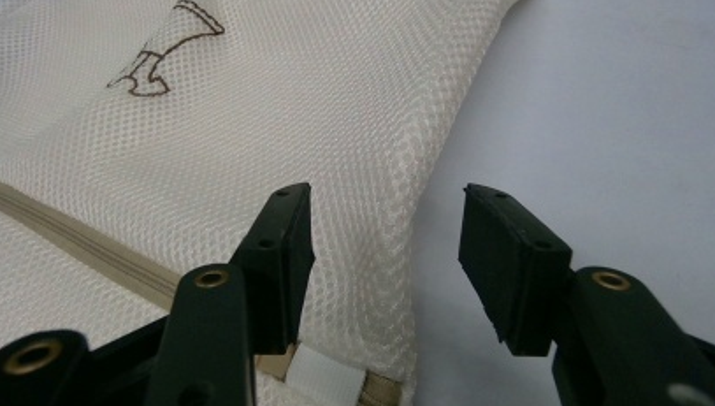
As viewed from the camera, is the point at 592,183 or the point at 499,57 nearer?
the point at 592,183

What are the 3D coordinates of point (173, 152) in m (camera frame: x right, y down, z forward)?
(-0.097, -0.027, 0.200)

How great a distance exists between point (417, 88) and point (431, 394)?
121mm

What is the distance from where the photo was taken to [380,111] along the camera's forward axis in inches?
7.18

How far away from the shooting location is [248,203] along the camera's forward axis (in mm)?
175

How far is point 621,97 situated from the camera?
0.17 metres

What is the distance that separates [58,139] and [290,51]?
0.14m

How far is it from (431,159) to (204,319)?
9.7cm

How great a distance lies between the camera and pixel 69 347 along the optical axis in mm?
58

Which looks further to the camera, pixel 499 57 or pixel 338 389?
pixel 499 57

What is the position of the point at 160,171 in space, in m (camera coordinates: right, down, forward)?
(-0.101, -0.016, 0.194)

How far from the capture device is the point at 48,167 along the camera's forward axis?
0.20 metres

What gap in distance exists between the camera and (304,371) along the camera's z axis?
0.12m

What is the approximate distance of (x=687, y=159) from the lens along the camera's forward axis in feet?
0.48

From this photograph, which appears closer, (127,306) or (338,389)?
(338,389)

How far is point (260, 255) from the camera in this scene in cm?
7.3

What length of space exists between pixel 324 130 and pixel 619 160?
12.8 cm

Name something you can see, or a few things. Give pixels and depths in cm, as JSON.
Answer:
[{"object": "zipper", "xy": [78, 241], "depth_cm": 17.9}]
